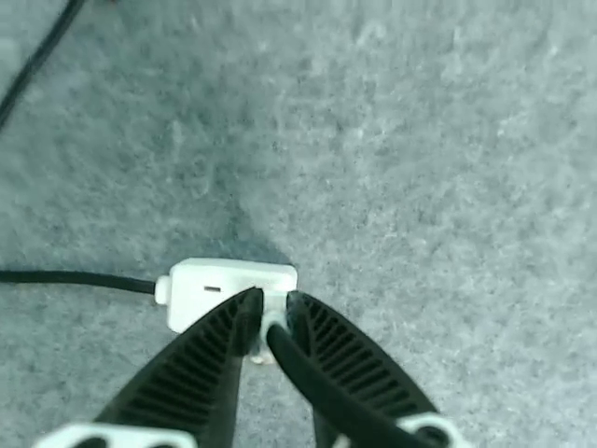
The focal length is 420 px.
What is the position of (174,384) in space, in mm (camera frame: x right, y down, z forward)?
(-28, 34, 89)

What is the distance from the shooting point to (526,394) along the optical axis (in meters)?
0.178

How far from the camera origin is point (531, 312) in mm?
175

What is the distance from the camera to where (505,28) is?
16.6cm

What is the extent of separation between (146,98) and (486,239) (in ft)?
0.495

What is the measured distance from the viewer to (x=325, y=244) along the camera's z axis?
17.6cm

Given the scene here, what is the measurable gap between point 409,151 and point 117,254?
0.427 ft

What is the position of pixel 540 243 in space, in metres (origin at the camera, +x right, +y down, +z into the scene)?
(0.095, 0.008, 0.172)

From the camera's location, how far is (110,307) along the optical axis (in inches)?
7.17

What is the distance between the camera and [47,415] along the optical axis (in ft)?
0.615

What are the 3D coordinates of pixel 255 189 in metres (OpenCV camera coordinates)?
(-0.022, -0.014, 0.175)

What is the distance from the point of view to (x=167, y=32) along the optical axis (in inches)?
6.74

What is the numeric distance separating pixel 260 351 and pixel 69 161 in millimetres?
122

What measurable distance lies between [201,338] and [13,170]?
0.439 feet

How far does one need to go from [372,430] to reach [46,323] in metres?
0.168

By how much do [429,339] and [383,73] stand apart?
11.1cm

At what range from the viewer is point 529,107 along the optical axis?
16.8 cm

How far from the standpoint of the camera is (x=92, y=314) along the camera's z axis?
0.183 m
